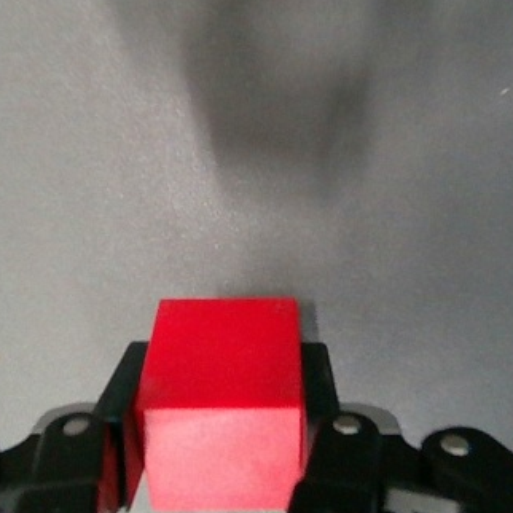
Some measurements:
The red cube is approximately 34 millimeters in width.
The red cube is at a depth of 126 millimeters.
